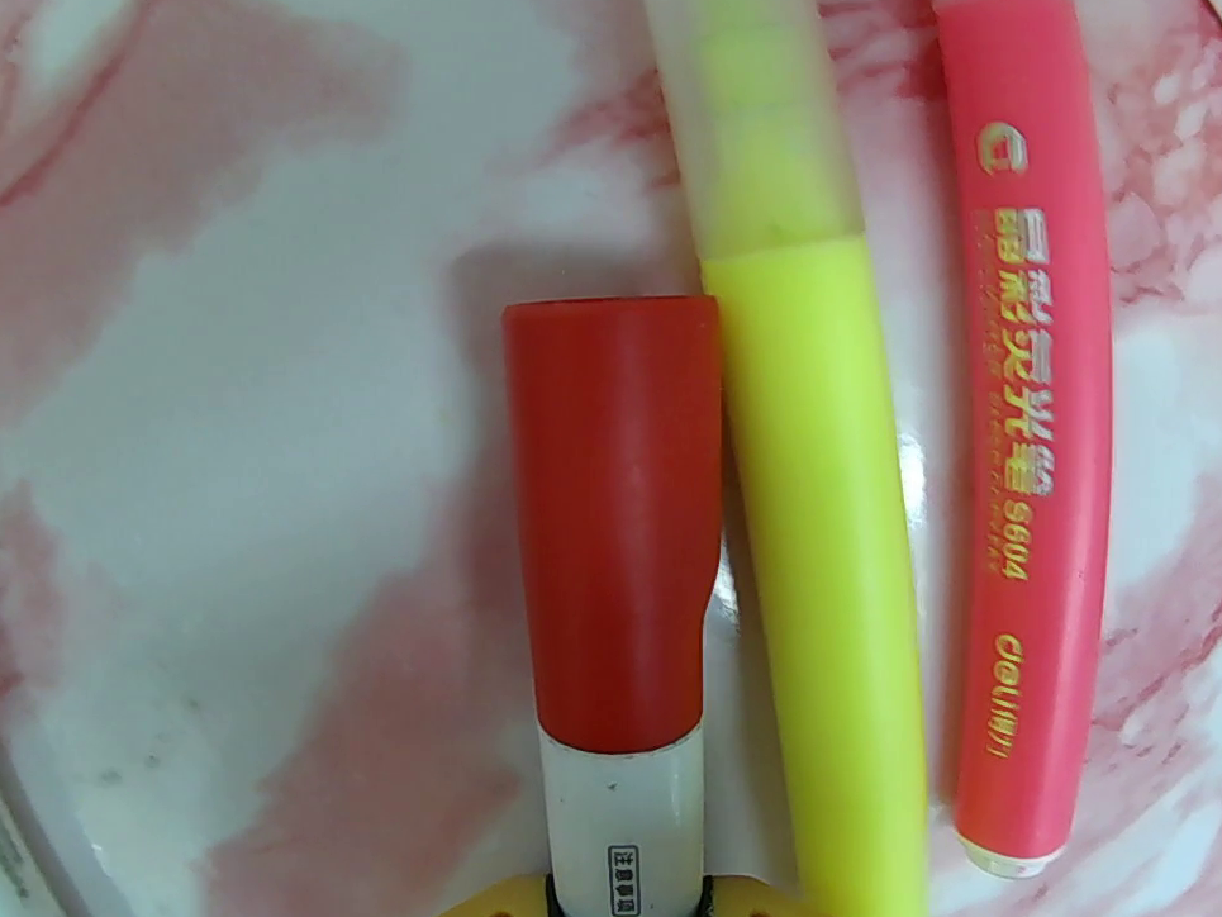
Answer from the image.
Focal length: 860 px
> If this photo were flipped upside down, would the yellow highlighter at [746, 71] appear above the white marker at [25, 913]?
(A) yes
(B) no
B
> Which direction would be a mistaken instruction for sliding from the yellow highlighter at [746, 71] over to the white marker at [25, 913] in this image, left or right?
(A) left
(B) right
B
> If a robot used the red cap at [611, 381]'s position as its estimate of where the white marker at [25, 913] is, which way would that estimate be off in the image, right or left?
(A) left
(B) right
B
